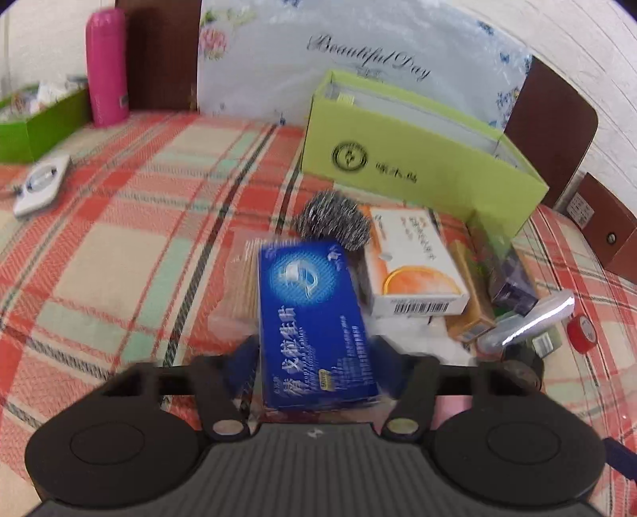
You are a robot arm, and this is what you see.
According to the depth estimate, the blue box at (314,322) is 154 millimetres from the camera.
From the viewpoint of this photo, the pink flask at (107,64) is 264 millimetres away.
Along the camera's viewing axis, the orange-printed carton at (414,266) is 190 millimetres out.
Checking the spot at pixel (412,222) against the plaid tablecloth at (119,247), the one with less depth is the plaid tablecloth at (119,247).
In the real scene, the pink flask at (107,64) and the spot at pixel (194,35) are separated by 134 millimetres, point to point.
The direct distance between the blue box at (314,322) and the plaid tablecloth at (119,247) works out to 165 millimetres.
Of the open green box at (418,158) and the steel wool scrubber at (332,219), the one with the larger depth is the open green box.
